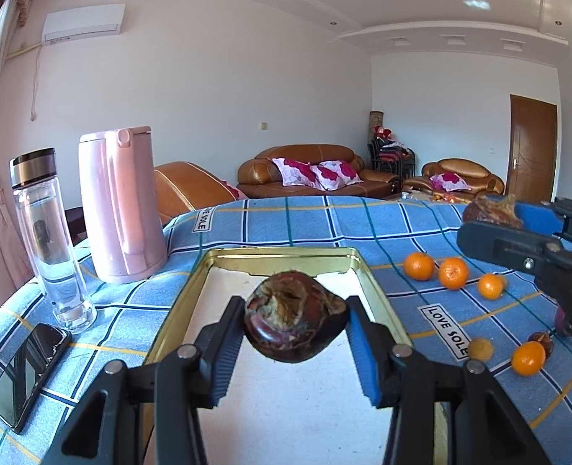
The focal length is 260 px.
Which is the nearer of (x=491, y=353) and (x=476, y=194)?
(x=491, y=353)

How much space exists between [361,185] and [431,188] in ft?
3.306

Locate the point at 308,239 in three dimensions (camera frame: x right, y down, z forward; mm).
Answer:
(38, 12, 435)

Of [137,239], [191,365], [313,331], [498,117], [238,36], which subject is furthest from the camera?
[498,117]

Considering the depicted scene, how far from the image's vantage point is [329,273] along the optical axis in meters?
0.338

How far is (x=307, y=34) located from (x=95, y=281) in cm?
389.6

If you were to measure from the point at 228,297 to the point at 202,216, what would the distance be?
0.715ft

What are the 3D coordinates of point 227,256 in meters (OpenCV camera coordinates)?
(-0.077, 0.031, 0.332)

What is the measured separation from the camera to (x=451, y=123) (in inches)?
129.63

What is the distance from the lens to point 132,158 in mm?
254

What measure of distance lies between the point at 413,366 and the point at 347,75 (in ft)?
14.844

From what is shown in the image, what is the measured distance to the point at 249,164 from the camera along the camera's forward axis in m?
2.693

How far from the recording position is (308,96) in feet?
10.439

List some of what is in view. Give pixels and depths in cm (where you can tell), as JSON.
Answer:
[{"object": "gold-rimmed tray", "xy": [380, 286]}, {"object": "black phone", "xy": [30, 374]}, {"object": "dark brown-red fruit", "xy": [296, 316], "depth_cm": 9.6}, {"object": "clear bottle", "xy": [51, 240]}, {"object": "small yellow fruit", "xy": [481, 349], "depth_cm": 17.2}, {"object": "pink kettle", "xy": [120, 207], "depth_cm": 26.2}]

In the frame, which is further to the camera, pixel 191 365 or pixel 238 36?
pixel 238 36

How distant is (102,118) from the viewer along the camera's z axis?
5.453 feet

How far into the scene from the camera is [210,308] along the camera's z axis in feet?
0.884

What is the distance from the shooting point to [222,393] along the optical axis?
72mm
